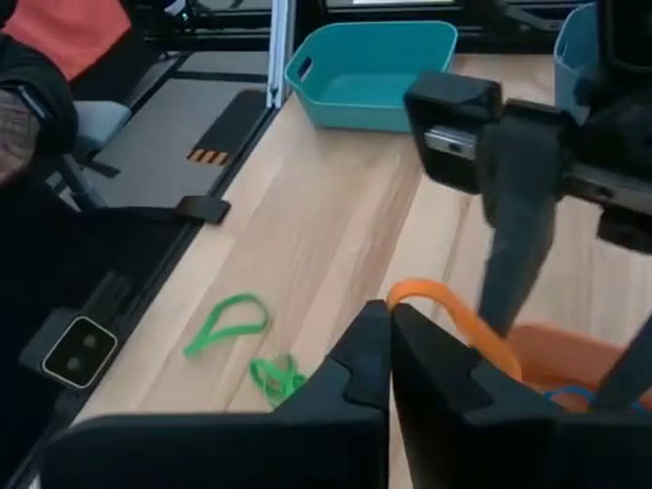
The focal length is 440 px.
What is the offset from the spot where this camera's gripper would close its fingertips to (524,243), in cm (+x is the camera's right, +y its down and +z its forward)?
(4.8, -1.9, 3.0)

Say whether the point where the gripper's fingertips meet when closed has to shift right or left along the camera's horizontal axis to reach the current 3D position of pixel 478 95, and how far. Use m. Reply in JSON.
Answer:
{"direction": "right", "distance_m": 0.040}

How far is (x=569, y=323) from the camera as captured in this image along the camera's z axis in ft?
0.90

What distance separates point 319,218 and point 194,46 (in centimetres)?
39.2

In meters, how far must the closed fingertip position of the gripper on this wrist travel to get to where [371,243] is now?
0.24

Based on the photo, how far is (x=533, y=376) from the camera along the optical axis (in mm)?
246

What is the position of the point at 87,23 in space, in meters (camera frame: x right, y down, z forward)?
(-1.012, -0.940, 1.916)

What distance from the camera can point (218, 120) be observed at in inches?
75.17

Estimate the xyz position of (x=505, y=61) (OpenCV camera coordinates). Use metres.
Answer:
(0.186, -0.188, 0.442)

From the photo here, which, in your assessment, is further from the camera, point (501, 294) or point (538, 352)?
point (538, 352)

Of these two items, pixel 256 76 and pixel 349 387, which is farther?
pixel 256 76

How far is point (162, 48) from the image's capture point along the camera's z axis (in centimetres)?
63.9

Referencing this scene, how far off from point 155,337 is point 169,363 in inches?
1.13

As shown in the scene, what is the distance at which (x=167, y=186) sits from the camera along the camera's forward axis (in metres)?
1.73

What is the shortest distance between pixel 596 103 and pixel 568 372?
0.497 ft

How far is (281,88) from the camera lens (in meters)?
0.49

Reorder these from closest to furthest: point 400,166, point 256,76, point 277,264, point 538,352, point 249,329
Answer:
point 538,352 < point 249,329 < point 277,264 < point 400,166 < point 256,76

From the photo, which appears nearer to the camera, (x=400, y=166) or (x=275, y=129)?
(x=400, y=166)

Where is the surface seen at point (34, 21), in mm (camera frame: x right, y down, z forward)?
(-1100, -846, 1714)

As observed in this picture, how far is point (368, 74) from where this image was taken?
1.548 ft

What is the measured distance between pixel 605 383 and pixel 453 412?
7.7 cm

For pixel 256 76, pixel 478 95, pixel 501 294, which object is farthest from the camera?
pixel 256 76

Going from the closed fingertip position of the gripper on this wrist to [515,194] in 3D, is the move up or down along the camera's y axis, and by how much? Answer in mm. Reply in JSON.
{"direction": "up", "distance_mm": 36}

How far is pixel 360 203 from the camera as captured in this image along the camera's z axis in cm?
37.9

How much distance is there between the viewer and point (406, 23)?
419mm

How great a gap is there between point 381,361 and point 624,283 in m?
0.28
